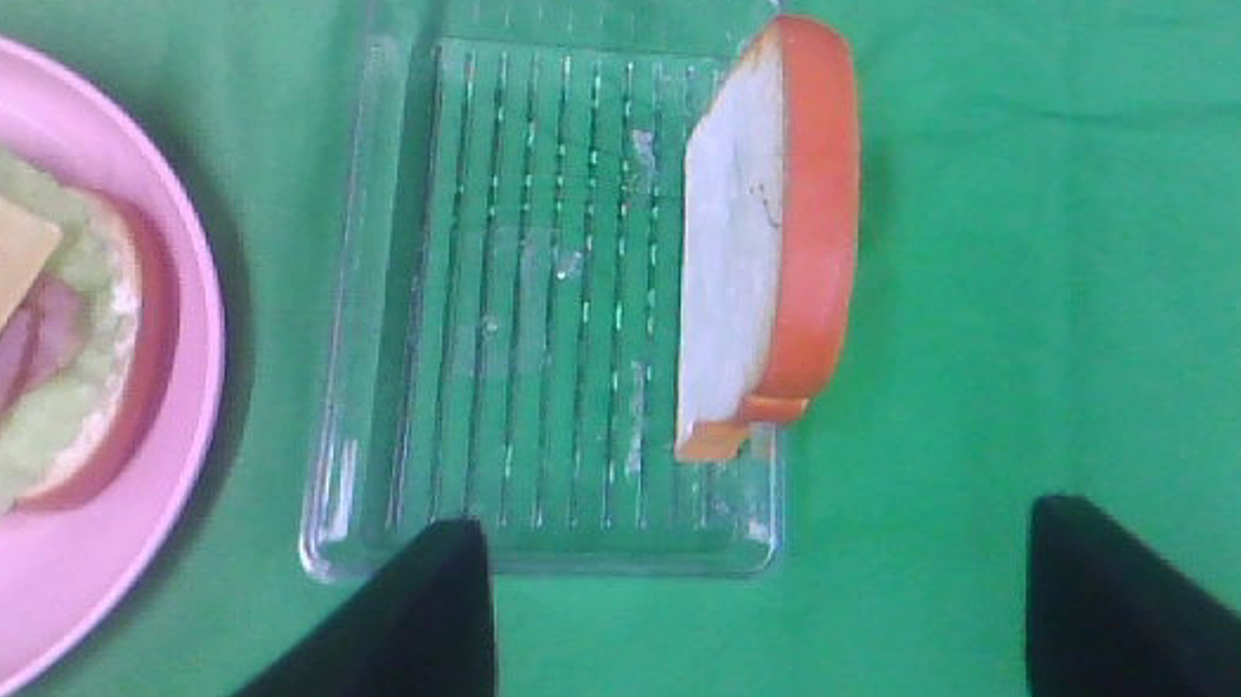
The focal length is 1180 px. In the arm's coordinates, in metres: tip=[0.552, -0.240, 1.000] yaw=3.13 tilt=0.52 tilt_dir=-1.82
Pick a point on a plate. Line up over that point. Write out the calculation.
Plate: at (65, 563)
Where the gripper would land: (611, 492)
Offset right in the picture: about -0.158 m
Offset up in the picture: about -0.020 m
Picture right, in the arm's axes = (cos(yaw), sin(yaw)) = (cos(3.13), sin(3.13)) = (-1.000, 0.012)
Picture up, in the arm's axes = (-sin(yaw), cos(yaw)) = (-0.012, -1.000)
Move = offset right * picture right + offset up * picture up = -0.158 * (-1.000, 0.012) + (-0.020) * (-0.012, -1.000) = (0.158, 0.018) m
Goal = tip + move = (0.552, -0.240) + (0.158, 0.018) = (0.710, -0.222) m
Distance to move = sqrt(0.158^2 + 0.018^2) = 0.159 m
Already lined up (within 0.02 m)? 0.159 >= 0.02, so no
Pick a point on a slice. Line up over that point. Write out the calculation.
Slice: at (774, 150)
Where the gripper would land: (611, 492)
Offset right in the picture: about 0.031 m
Offset up in the picture: about 0.086 m
Picture right, in the arm's axes = (cos(yaw), sin(yaw)) = (cos(3.13), sin(3.13)) = (-1.000, 0.012)
Picture up, in the arm's axes = (-sin(yaw), cos(yaw)) = (-0.012, -1.000)
Move = offset right * picture right + offset up * picture up = 0.031 * (-1.000, 0.012) + 0.086 * (-0.012, -1.000) = (-0.032, -0.086) m
Goal = tip + move = (0.552, -0.240) + (-0.032, -0.086) = (0.520, -0.326) m
Distance to move = sqrt((-0.032)^2 + (-0.086)^2) = 0.092 m
Already lined up (within 0.02 m)? 0.092 >= 0.02, so no
